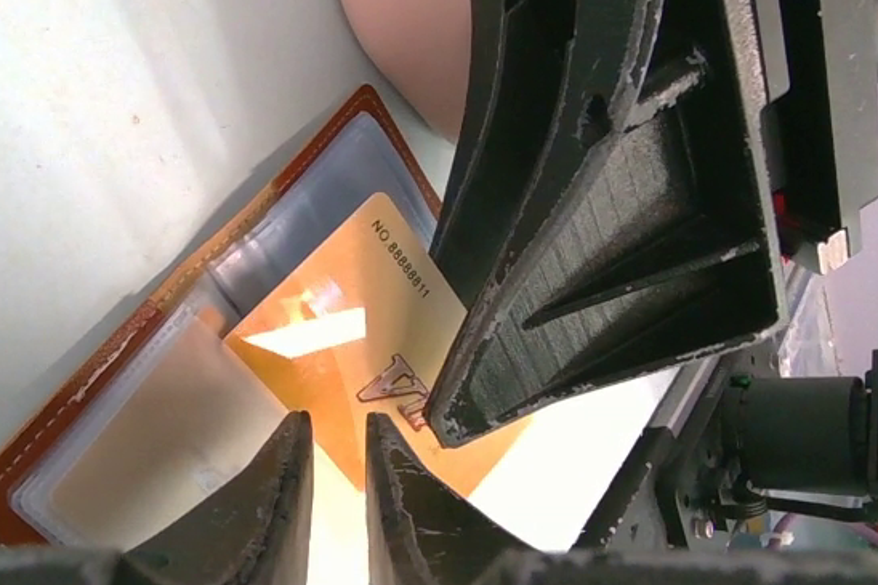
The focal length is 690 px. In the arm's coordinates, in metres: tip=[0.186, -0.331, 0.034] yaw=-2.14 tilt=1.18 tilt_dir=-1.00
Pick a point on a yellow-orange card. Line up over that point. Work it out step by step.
Yellow-orange card: at (343, 342)
Where the gripper would land: (258, 428)
Gap right in the image: about 0.011 m
Gap up in the image: about 0.020 m
Image right, in the arm's axes = (cos(yaw), sin(yaw)) = (cos(-2.14), sin(-2.14)) = (-0.539, -0.842)
Image up, in the arm's axes = (-sin(yaw), cos(yaw)) = (0.842, -0.539)
Move = gap right * image right + gap up * image up = 0.011 * (-0.539, -0.842) + 0.020 * (0.842, -0.539) = (0.011, -0.020) m
New position = tip + move = (0.186, -0.331) + (0.011, -0.020) = (0.197, -0.351) m
Length of the move = sqrt(0.011^2 + (-0.020)^2) = 0.023 m
Already lined up (within 0.02 m)? 0.023 >= 0.02, so no
